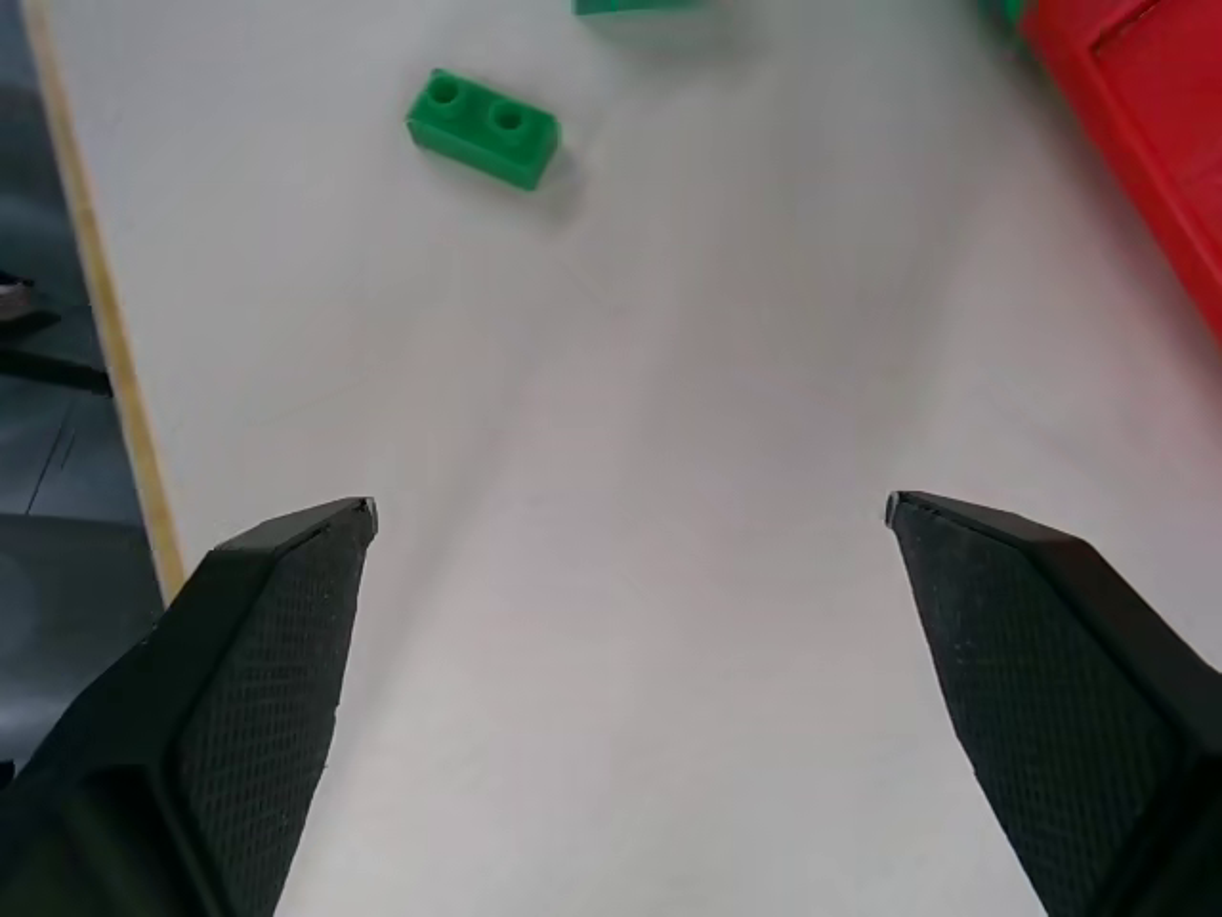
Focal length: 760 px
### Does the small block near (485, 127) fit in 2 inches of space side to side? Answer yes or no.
yes

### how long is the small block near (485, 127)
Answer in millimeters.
Around 34 millimeters, longest side.

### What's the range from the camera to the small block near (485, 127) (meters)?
About 0.176 meters.

